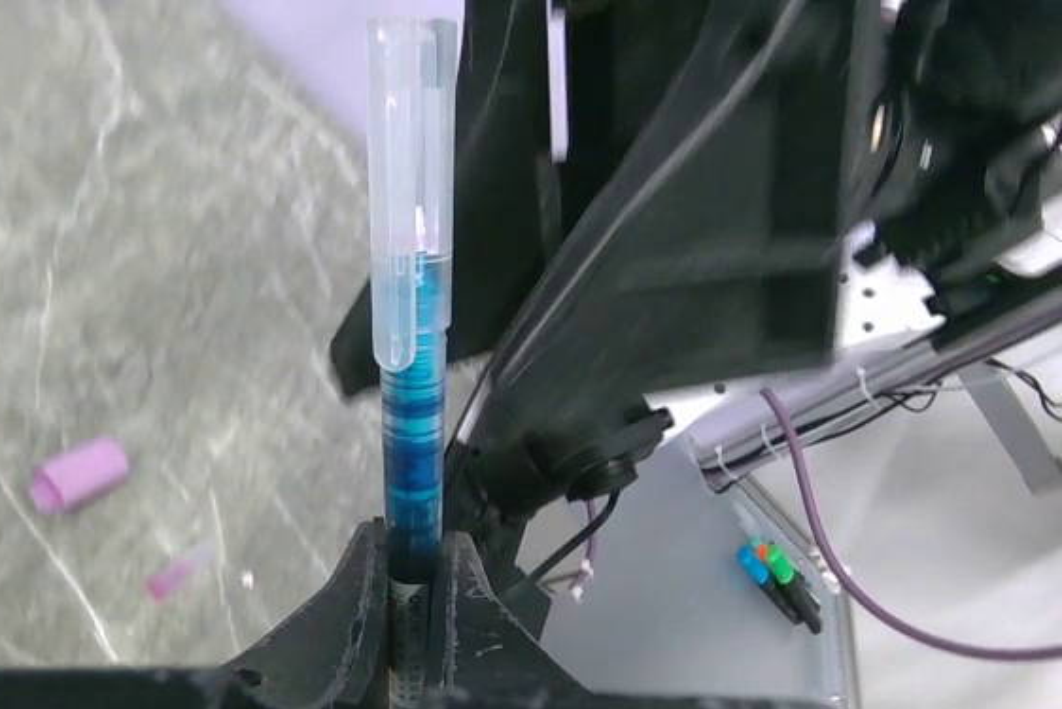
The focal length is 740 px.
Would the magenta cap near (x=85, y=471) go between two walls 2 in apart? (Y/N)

Y

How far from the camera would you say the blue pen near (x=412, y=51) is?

About 8.8 cm.

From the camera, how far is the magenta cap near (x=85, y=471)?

Its depth is about 35.8 cm.

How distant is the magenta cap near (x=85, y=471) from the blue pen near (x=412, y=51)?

Roughly 32.6 cm.

